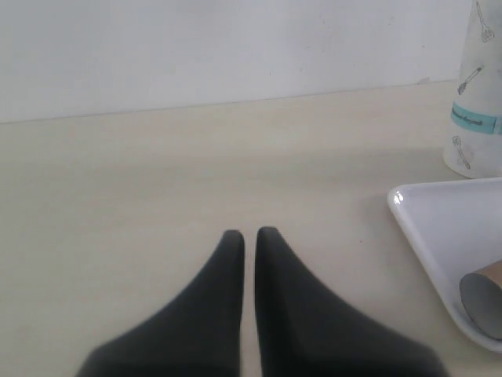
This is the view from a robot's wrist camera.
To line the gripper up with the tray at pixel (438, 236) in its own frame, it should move 0.171 m to the right and 0.108 m down.
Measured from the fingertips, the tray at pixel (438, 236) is 0.292 m away.
